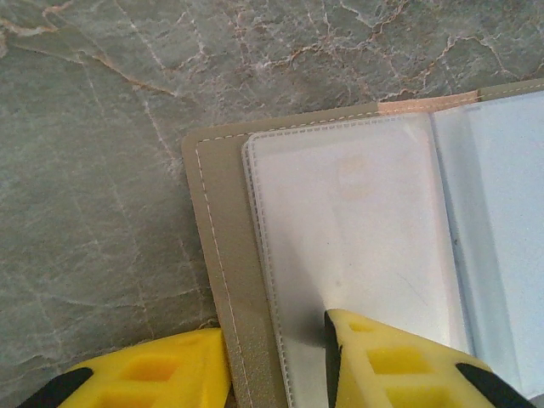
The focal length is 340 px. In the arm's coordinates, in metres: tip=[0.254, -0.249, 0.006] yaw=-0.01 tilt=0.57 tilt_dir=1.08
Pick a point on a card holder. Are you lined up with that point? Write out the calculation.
Card holder: at (223, 255)
Where the gripper would land: (272, 328)
Offset right in the picture ~ -0.013 m
Offset up in the picture ~ 0.021 m
Picture right, in the arm's axes = (cos(yaw), sin(yaw)) = (cos(-0.01), sin(-0.01)) = (1.000, -0.010)
Picture up, in the arm's axes = (-sin(yaw), cos(yaw)) = (0.010, 1.000)
Move = offset right * picture right + offset up * picture up = -0.013 * (1.000, -0.010) + 0.021 * (0.010, 1.000) = (-0.013, 0.021) m
Goal = tip + move = (0.254, -0.249) + (-0.013, 0.021) = (0.241, -0.228) m
Distance to move = sqrt((-0.013)**2 + 0.021**2) = 0.025 m
Lined up (within 0.02 m)? 0.025 >= 0.02, so no
